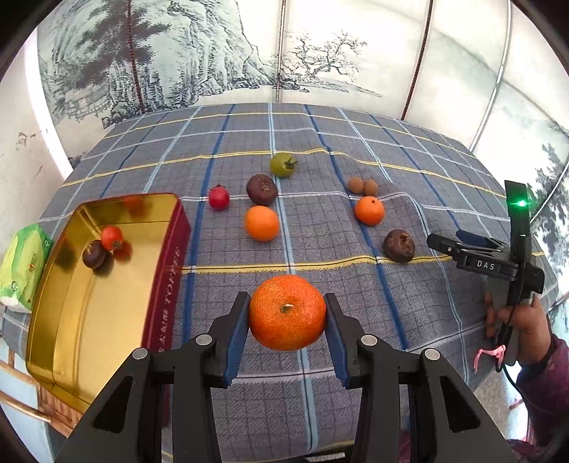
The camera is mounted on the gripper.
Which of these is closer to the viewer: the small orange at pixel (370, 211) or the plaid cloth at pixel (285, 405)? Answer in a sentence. Of the small orange at pixel (370, 211) and the plaid cloth at pixel (285, 405), the shallower in depth is the plaid cloth.
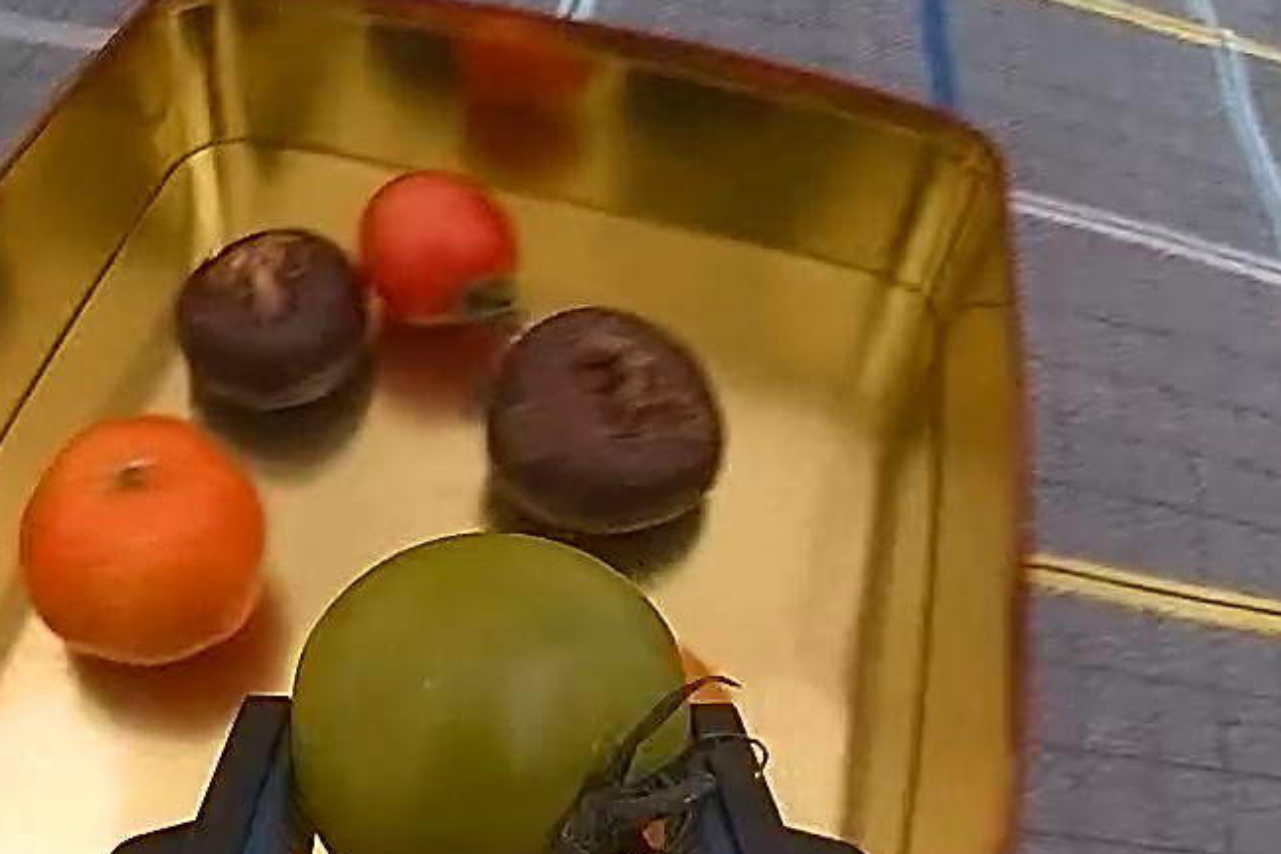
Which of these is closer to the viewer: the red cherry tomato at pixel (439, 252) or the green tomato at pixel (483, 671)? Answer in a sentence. Of the red cherry tomato at pixel (439, 252) and the green tomato at pixel (483, 671), the shallower in depth is the green tomato.
